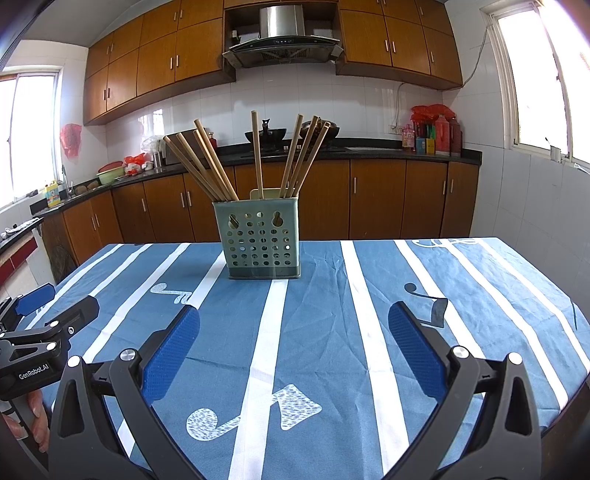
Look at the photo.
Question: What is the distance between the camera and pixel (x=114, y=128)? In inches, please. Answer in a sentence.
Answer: Along the camera's viewing axis, pixel (x=114, y=128) is 68.5 in out.

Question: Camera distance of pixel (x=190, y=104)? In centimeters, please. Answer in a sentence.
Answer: The distance from the camera to pixel (x=190, y=104) is 171.8 cm.

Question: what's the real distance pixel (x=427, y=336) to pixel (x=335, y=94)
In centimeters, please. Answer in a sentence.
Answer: The direct distance between pixel (x=427, y=336) and pixel (x=335, y=94) works out to 213.3 cm.

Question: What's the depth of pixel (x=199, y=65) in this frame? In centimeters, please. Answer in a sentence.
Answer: Seen from the camera, pixel (x=199, y=65) lies at a depth of 126.4 cm.

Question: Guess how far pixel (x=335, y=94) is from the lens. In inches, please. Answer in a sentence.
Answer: Pixel (x=335, y=94) sits 67.4 in from the camera.

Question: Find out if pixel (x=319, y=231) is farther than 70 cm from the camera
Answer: Yes

